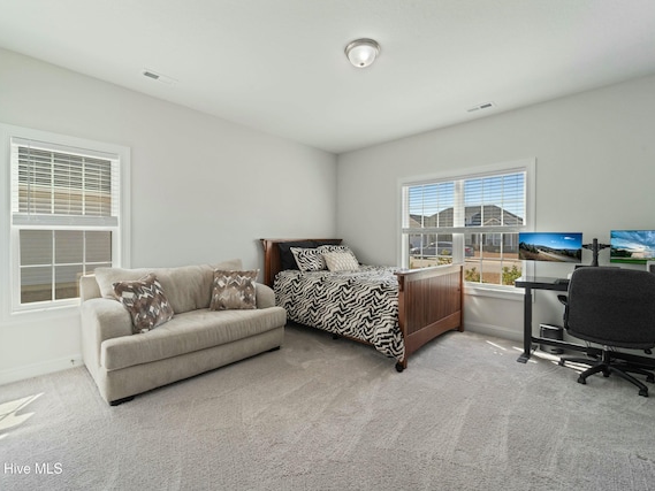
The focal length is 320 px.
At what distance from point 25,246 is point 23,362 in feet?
3.15

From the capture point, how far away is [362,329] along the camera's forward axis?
10.1 ft

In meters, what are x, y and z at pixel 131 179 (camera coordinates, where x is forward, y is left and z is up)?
(3.12, 1.94, 0.65)

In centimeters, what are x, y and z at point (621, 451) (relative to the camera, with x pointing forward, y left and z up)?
(174, -160, -113)

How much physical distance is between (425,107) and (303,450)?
3.39 metres

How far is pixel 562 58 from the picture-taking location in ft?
8.28

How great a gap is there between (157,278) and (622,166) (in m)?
4.44

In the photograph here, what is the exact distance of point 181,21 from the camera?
2.14 m

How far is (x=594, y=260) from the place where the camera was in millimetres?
2892

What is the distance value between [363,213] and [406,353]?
8.74ft

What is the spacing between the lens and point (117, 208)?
10.1ft

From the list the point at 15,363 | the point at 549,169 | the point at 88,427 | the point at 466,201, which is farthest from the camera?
the point at 466,201

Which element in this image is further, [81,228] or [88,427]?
[81,228]

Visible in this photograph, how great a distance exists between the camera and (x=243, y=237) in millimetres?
4114

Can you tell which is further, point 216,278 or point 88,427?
point 216,278

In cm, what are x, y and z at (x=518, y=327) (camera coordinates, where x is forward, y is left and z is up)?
(356, -214, -92)

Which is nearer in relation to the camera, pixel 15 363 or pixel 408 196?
pixel 15 363

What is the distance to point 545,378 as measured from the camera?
261 cm

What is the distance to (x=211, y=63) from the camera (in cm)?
265

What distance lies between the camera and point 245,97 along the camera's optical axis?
128 inches

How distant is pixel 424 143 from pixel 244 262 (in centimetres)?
290

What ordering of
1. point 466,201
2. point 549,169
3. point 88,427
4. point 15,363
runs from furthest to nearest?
point 466,201 > point 549,169 > point 15,363 > point 88,427

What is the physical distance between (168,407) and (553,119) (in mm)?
4360
